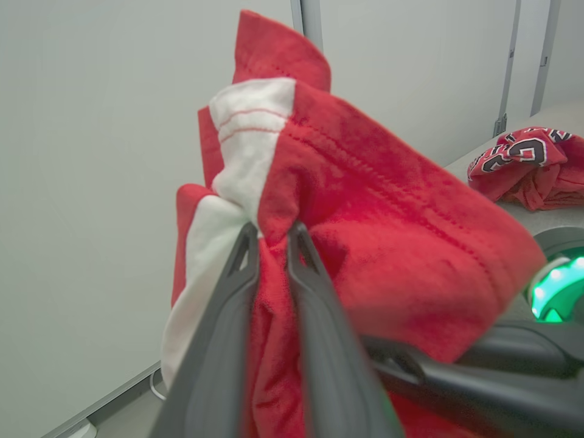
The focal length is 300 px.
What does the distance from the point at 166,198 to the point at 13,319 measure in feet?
1.032

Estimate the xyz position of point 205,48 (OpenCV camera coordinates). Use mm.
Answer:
(-151, -301, 503)

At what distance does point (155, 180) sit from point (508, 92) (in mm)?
1488

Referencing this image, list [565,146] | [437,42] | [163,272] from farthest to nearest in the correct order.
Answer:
[437,42], [163,272], [565,146]

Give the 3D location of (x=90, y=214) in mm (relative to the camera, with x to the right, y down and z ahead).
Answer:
(-337, -8, 479)

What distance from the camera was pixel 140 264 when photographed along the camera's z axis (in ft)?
1.849

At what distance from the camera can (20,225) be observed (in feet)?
1.389

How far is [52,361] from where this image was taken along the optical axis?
1.701 feet

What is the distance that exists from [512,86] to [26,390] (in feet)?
6.002

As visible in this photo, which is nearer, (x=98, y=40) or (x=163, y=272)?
(x=98, y=40)

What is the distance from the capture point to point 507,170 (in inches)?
16.82

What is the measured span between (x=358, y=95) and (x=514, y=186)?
453mm

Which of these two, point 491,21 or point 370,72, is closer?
point 370,72

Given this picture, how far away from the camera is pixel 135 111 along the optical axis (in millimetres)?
470

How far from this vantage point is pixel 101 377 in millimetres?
591

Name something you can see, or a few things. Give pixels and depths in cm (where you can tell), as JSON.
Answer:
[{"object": "jersey", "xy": [538, 165], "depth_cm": 38.6}, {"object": "garment", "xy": [377, 243]}]

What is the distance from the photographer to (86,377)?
570 mm

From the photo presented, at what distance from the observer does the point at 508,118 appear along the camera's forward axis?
1.322 m
